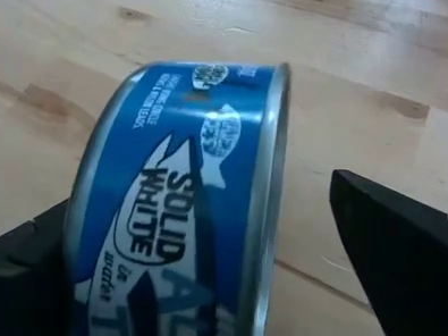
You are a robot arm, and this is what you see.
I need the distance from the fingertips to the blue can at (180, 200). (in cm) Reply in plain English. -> 5.4 cm from the fingertips.
